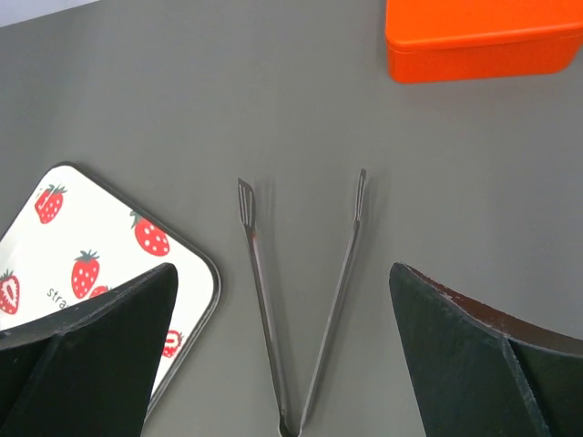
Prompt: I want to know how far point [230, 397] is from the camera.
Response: 37.2 centimeters

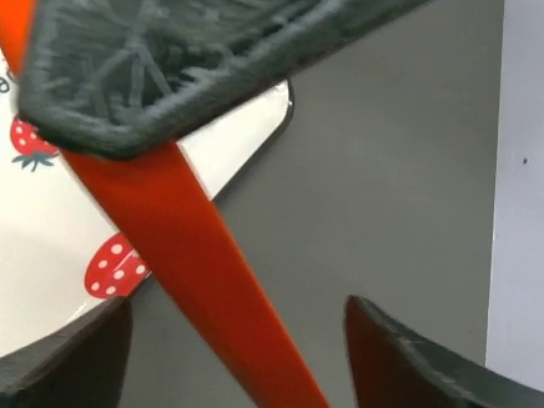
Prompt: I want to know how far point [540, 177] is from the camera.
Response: 58.5 centimeters

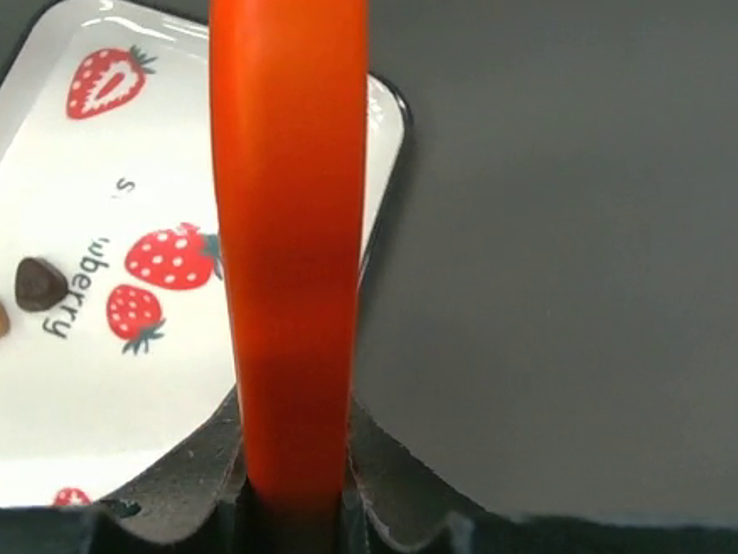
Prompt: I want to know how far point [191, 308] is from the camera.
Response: 38.8 centimeters

